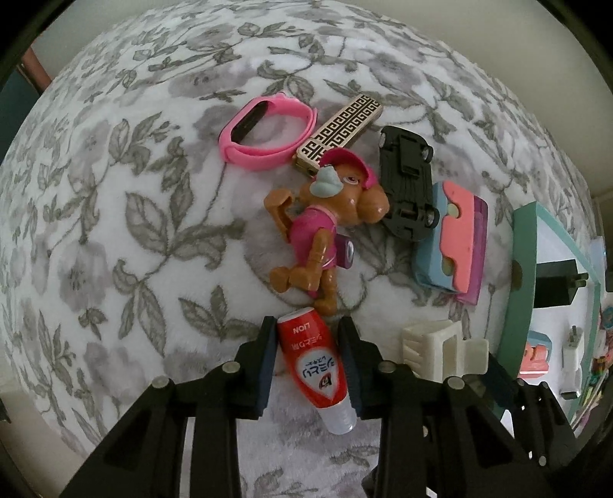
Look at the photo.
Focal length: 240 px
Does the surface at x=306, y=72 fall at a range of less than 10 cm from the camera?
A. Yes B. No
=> B.
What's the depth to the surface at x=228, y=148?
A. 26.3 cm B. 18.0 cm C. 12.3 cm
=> C.
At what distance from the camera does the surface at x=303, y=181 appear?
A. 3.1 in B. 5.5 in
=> B.
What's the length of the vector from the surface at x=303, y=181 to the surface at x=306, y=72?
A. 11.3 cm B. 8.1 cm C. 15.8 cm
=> A.
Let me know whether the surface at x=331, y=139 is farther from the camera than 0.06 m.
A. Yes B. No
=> A.
